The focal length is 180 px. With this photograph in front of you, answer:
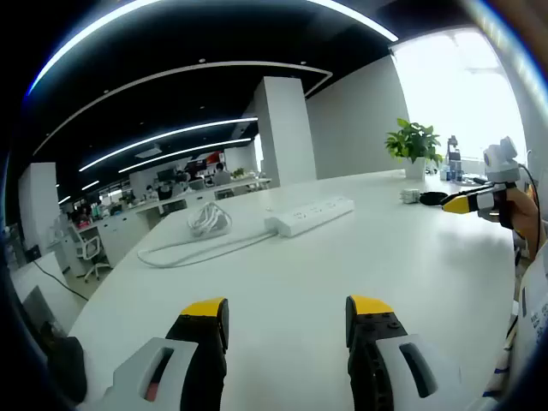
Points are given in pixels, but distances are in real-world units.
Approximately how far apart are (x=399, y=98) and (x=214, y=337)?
3.269m

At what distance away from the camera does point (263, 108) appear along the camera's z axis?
304.7cm

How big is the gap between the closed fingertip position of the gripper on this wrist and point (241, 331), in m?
0.062

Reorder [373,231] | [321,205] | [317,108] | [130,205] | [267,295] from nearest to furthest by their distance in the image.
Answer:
[267,295], [373,231], [321,205], [130,205], [317,108]

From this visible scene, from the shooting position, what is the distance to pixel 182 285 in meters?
0.188

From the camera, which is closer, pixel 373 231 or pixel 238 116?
pixel 373 231

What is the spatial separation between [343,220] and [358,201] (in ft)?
0.532

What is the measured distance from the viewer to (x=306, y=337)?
11.8 centimetres

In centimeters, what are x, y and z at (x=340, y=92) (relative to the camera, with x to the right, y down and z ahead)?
(123.1, -250.5, 304.1)

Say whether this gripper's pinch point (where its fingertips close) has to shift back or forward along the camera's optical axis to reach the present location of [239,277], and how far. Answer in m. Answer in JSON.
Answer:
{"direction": "forward", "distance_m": 0.080}

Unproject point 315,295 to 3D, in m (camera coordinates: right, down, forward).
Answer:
(0.034, 0.083, 0.164)

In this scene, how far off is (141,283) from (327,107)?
14.238 ft

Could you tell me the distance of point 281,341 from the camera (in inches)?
4.62

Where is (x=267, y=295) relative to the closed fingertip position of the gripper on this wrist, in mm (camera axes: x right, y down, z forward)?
(-12, 36, 47)

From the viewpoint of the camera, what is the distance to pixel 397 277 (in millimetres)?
163

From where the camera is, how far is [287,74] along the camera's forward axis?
3.018 meters

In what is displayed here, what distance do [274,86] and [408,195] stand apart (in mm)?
3426

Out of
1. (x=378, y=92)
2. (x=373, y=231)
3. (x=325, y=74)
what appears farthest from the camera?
(x=325, y=74)

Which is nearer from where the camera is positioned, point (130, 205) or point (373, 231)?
point (373, 231)

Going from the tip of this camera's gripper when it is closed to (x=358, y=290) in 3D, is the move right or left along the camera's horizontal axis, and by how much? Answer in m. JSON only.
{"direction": "right", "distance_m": 0.081}

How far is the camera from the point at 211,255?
272 millimetres

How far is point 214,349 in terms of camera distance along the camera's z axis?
5.4 cm

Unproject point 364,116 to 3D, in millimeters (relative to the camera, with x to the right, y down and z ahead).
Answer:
(1522, -1756, 2738)

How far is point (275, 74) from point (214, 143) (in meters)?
2.999

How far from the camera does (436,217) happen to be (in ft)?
0.939

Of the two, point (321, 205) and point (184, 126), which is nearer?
point (321, 205)

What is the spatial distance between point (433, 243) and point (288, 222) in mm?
260
